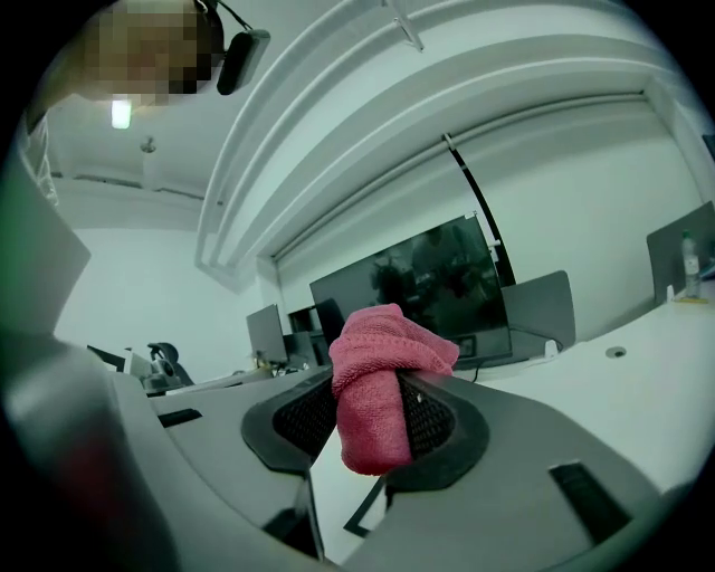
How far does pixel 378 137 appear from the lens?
690mm

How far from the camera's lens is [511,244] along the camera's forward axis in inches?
23.22

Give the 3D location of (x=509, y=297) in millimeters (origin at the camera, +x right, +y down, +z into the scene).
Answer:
(422, 40, 397)

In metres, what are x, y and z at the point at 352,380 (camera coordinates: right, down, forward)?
(-0.006, 0.052, 0.084)

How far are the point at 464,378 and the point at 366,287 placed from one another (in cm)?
42.7

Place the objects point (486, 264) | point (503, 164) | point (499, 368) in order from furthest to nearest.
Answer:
point (503, 164) > point (499, 368) > point (486, 264)

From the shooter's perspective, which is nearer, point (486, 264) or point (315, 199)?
point (486, 264)

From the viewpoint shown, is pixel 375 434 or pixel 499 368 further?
pixel 499 368

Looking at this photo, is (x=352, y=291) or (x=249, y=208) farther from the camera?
(x=249, y=208)

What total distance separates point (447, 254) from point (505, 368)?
1.353 ft

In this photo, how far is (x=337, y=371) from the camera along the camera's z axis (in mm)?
88

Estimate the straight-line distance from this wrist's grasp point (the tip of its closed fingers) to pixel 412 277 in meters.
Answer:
0.363

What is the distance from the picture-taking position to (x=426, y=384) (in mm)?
71

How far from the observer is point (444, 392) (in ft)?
0.202

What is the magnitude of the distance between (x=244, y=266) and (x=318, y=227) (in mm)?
1192

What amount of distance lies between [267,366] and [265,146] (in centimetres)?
151.9

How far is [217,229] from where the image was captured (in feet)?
4.408

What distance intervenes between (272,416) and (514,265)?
0.885m

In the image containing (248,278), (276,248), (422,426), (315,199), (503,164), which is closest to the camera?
(422,426)

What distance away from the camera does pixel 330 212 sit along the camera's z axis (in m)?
1.131

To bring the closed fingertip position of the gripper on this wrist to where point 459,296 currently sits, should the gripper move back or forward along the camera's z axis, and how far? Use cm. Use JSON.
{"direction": "forward", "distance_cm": 26.7}

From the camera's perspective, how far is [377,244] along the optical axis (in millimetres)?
977

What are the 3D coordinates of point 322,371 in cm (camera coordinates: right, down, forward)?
(-2.4, 5.2, 9.2)

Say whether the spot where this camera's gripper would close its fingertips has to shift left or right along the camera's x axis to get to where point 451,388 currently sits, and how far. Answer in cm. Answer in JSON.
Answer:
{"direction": "right", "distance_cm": 4.7}

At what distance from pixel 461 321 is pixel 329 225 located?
1.090 m

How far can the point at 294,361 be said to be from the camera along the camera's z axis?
1.003 m

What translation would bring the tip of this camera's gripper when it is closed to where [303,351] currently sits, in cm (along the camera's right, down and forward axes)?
(-35.3, 35.2, 83.6)
